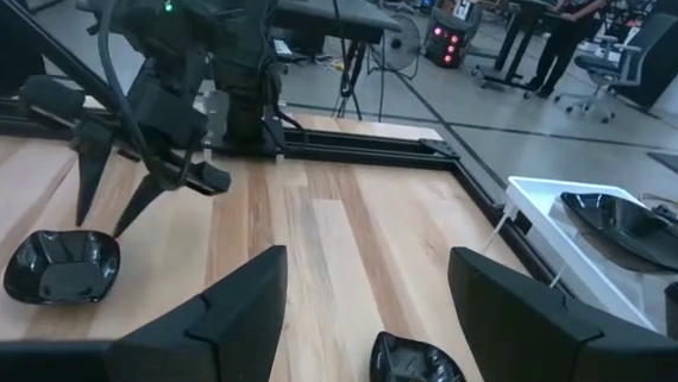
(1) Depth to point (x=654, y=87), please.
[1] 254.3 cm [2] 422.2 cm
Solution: [2] 422.2 cm
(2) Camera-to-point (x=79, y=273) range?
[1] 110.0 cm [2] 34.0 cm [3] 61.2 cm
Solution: [2] 34.0 cm
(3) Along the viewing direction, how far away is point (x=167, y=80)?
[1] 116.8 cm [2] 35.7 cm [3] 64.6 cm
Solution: [2] 35.7 cm
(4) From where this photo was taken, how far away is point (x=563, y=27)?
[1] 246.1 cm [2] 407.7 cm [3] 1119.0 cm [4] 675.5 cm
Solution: [2] 407.7 cm
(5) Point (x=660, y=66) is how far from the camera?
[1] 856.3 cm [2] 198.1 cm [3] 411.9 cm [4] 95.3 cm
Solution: [3] 411.9 cm
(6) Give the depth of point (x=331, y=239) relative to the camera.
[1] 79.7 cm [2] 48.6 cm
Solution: [2] 48.6 cm
